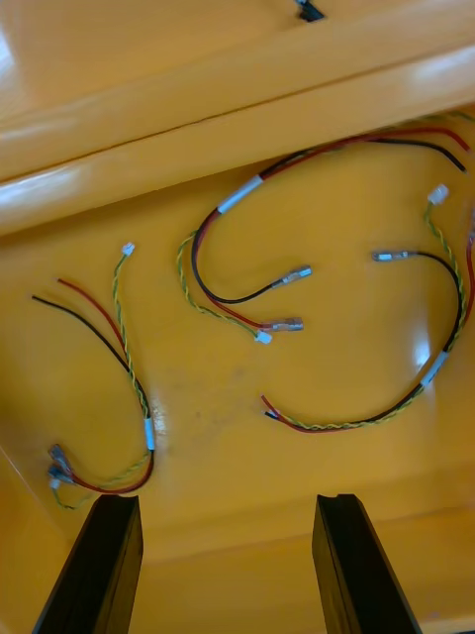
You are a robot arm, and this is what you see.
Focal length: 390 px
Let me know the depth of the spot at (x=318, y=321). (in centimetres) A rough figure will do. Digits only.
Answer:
21
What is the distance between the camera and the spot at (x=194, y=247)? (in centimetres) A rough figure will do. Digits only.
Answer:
19
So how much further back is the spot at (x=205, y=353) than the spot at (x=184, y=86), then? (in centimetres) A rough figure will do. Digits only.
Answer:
11
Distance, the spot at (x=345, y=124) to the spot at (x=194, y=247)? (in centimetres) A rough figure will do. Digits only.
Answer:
9
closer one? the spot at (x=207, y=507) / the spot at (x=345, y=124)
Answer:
spot at (x=345, y=124)
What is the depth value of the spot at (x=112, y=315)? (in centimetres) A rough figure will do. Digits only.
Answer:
21
